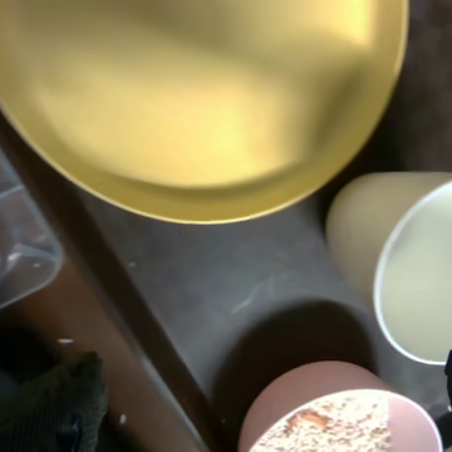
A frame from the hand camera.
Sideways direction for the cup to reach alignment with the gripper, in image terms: left.
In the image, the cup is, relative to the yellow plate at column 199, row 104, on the right.
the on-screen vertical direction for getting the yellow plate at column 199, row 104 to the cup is down
